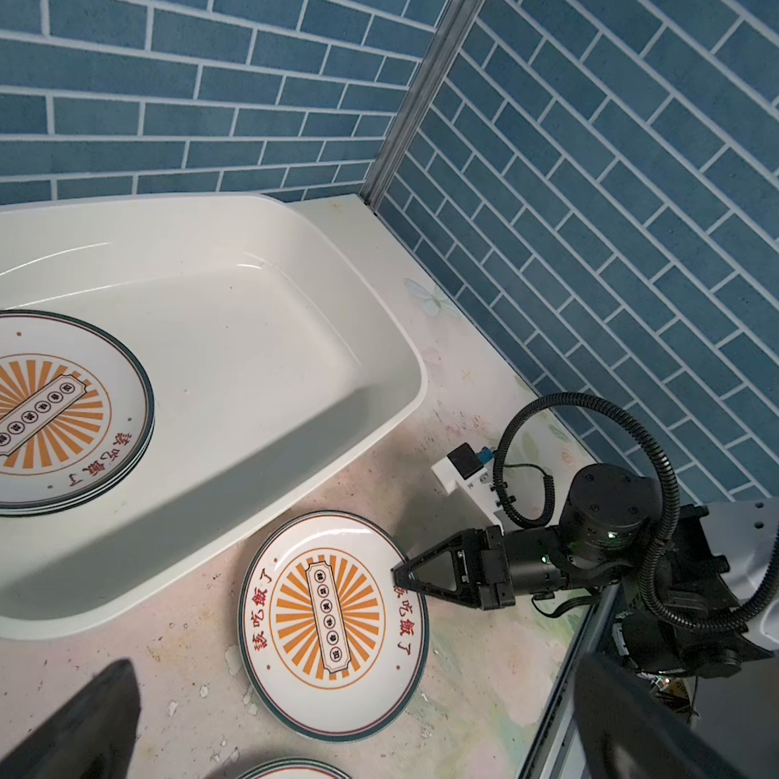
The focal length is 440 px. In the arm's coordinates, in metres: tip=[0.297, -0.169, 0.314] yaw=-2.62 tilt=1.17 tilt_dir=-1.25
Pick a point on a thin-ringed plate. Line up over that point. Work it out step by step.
Thin-ringed plate: pixel (333, 631)
Going straight down, the gripper lands at: (162, 759)
Offset right in the image ≈ 0.126 m
Offset up in the image ≈ 0.088 m
Image right, in the arm's axes = (cos(yaw), sin(yaw)) = (cos(-2.62), sin(-2.62)) = (-0.867, -0.498)
Image up, in the arm's axes = (-sin(yaw), cos(yaw)) = (0.498, -0.867)
Move = offset right × image right + offset up × image up = 0.126 × (-0.867, -0.498) + 0.088 × (0.498, -0.867) = (-0.065, -0.139) m
Target = tip + move = (0.297, -0.169) + (-0.065, -0.139) = (0.232, -0.308) m
Distance to move = √((-0.065)² + (-0.139)²) = 0.153 m
Already lined up (within 0.02 m)? 0.153 ≥ 0.02, so no
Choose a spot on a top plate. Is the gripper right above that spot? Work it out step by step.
Top plate: pixel (16, 400)
Going straight down, the gripper lands at: (162, 759)
Offset right in the image ≈ -0.169 m
Offset up in the image ≈ 0.218 m
Image right, in the arm's axes = (cos(yaw), sin(yaw)) = (cos(-2.62), sin(-2.62)) = (-0.867, -0.498)
Image up, in the arm's axes = (-sin(yaw), cos(yaw)) = (0.498, -0.867)
Move = offset right × image right + offset up × image up = -0.169 × (-0.867, -0.498) + 0.218 × (0.498, -0.867) = (0.255, -0.105) m
Target = tip + move = (0.297, -0.169) + (0.255, -0.105) = (0.552, -0.274) m
Distance to move = √(0.255² + (-0.105)²) = 0.276 m
Lined up (within 0.02 m)? 0.276 ≥ 0.02, so no
